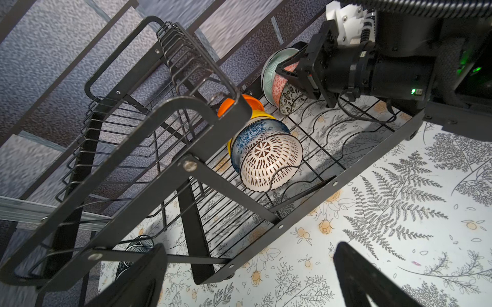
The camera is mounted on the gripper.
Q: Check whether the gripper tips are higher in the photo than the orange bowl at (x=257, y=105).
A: no
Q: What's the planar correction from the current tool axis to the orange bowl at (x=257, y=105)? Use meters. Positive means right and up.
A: +0.018, +0.009
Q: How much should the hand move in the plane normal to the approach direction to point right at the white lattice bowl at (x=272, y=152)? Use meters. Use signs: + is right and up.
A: +0.045, -0.061
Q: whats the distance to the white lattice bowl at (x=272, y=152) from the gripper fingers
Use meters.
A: 0.242
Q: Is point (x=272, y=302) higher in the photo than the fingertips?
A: no
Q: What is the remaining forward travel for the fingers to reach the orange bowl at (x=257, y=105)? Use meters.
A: 0.295
